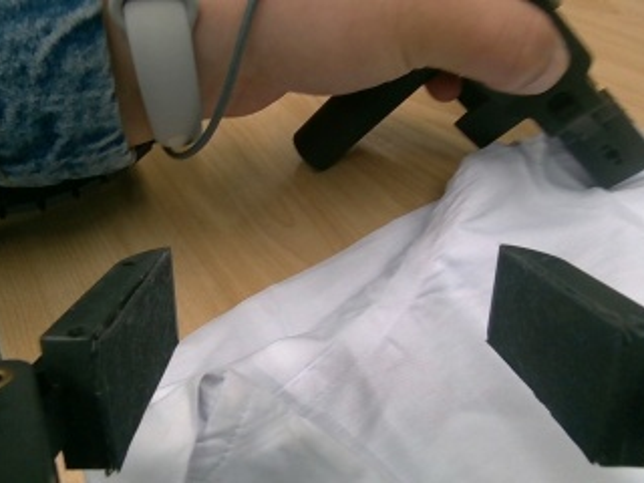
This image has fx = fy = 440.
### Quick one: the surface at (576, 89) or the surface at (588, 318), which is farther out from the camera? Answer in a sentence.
The surface at (576, 89) is further.

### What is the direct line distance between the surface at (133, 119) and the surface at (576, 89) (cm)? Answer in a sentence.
It's about 15.1 cm.

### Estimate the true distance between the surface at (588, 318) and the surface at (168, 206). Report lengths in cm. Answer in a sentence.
That's roughly 17.9 cm.

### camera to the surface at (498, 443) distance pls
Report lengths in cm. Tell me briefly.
Estimated at 14.0 cm.

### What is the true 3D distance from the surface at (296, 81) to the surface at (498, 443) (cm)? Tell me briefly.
approx 13.0 cm

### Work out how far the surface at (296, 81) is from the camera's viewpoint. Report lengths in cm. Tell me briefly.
13.8 cm or so.

